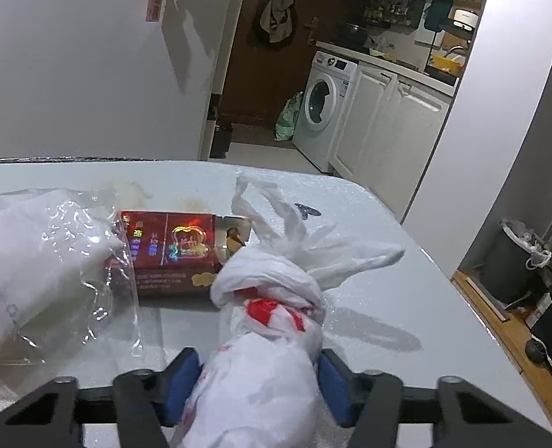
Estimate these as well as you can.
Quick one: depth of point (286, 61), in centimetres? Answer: ~289 cm
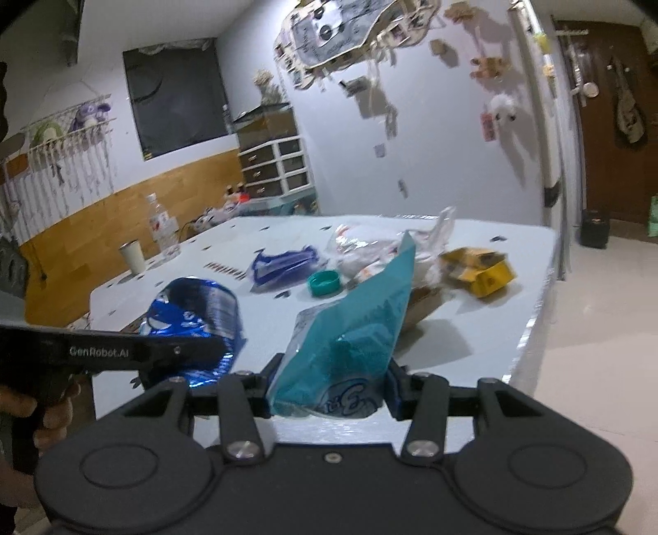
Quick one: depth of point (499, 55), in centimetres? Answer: ~70 cm
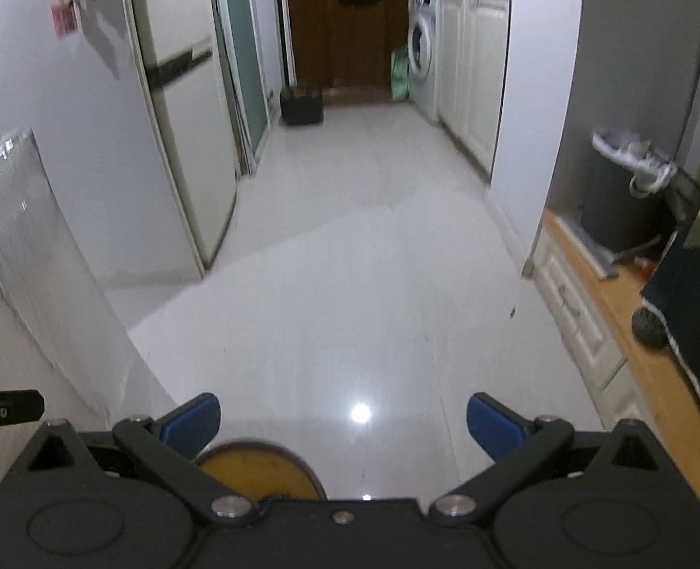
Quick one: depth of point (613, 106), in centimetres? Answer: ~76 cm
